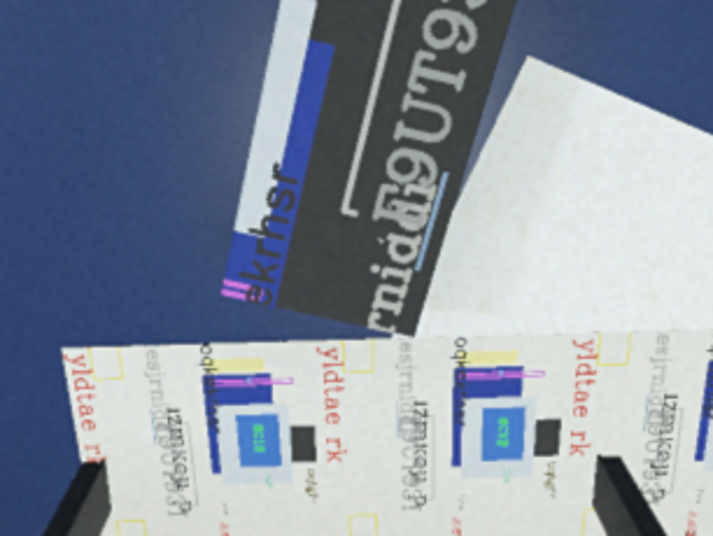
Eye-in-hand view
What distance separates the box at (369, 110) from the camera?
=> about 10.1 inches
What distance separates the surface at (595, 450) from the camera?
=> about 13.0 inches
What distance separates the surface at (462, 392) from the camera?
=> about 12.6 inches
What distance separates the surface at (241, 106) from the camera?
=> about 11.0 inches
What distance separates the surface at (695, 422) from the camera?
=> about 12.8 inches
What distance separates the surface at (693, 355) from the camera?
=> about 12.4 inches
